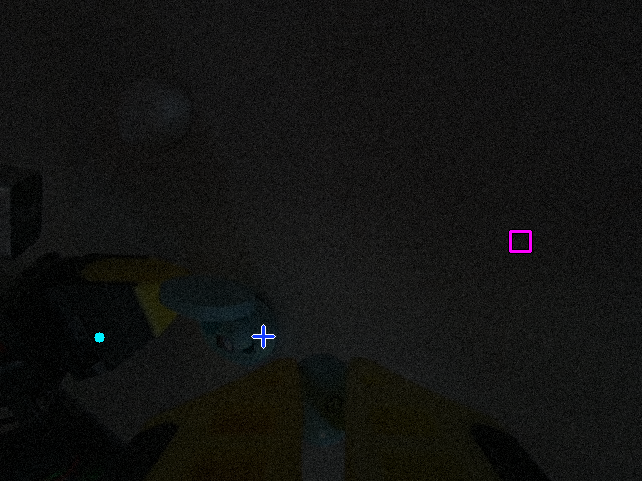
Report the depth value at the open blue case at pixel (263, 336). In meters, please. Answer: 0.220m
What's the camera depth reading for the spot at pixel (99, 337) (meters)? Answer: 0.222m
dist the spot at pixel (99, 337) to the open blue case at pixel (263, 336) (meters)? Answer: 0.094m
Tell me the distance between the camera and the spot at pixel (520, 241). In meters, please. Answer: 0.152m
